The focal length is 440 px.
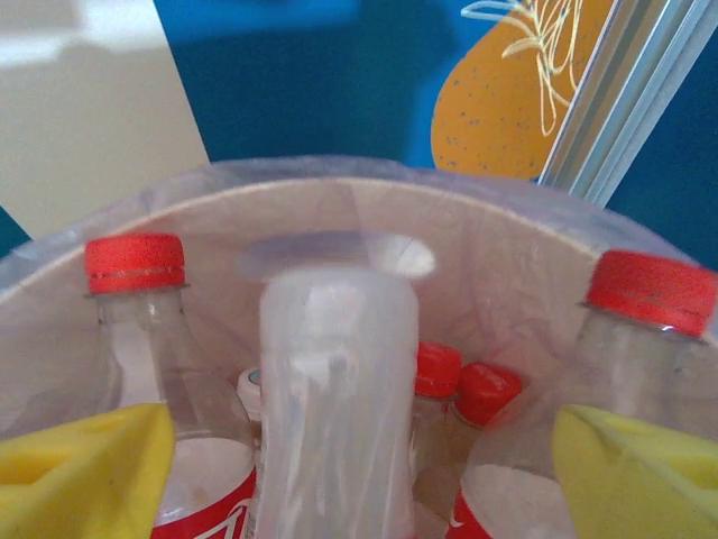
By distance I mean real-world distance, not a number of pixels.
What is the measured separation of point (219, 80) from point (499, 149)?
20.3 cm

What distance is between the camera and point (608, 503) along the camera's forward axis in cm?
7.5

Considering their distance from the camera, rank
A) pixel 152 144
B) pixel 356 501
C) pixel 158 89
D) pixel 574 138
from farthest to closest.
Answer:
pixel 574 138 > pixel 152 144 > pixel 158 89 > pixel 356 501

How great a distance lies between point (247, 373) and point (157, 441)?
137 millimetres

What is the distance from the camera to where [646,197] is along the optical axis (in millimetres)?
309

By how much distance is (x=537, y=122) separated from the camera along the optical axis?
0.316 m

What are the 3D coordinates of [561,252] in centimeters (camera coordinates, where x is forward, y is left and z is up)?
(15.1, -7.0, 0.6)

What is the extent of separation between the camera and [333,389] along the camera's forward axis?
117mm

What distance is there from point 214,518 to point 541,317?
5.24 inches

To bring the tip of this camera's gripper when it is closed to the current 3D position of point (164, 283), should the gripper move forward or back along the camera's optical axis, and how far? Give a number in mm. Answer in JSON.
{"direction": "forward", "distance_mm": 35}

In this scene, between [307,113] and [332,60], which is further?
[307,113]

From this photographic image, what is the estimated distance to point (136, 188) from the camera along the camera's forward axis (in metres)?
0.270

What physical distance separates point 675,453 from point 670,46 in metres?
0.274

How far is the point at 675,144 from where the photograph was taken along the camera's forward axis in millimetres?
279

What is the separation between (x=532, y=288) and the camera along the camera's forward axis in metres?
0.167

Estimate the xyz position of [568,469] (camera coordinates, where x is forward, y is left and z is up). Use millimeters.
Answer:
(88, -43, -40)

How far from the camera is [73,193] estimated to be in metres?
0.261

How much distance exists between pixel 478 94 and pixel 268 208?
18.1cm

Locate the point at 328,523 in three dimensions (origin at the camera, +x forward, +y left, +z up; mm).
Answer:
(114, 7, -66)

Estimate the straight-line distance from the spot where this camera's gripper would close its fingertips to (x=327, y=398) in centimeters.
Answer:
2.4

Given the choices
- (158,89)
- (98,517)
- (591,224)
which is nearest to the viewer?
(98,517)

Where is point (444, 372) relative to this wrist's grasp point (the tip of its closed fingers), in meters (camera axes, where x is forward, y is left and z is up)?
(0.087, -0.035, -0.008)

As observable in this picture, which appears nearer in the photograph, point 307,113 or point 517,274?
point 517,274

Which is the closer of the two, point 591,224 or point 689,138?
point 591,224

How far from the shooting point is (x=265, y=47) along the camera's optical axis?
225 mm

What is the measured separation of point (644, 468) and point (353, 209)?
0.129 m

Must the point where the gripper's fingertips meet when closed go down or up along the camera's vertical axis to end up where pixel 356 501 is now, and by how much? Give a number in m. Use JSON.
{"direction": "down", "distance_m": 0.028}
